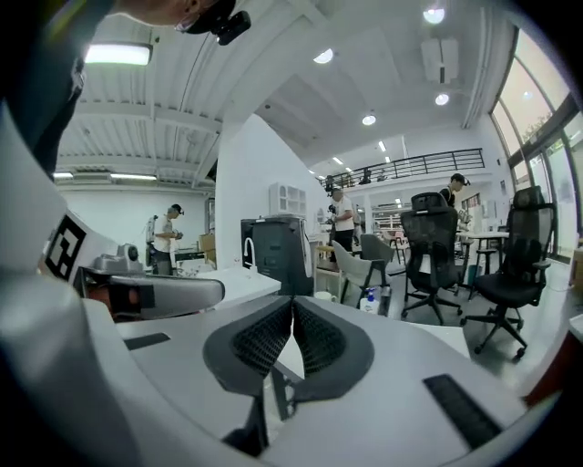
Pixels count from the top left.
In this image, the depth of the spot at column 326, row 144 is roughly 625.8cm.
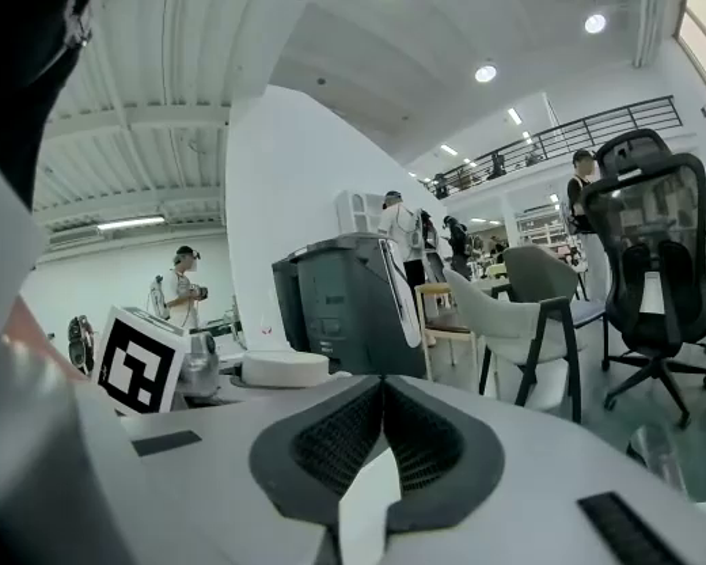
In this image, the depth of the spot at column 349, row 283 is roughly 109.4cm.
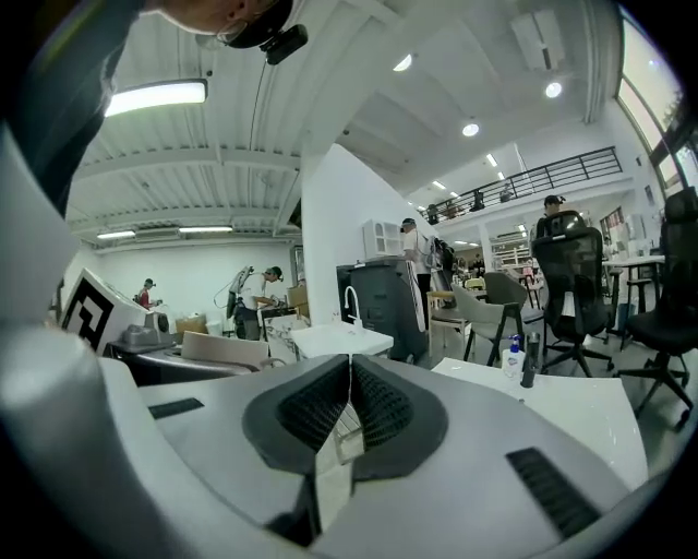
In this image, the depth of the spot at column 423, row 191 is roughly 712.0cm.
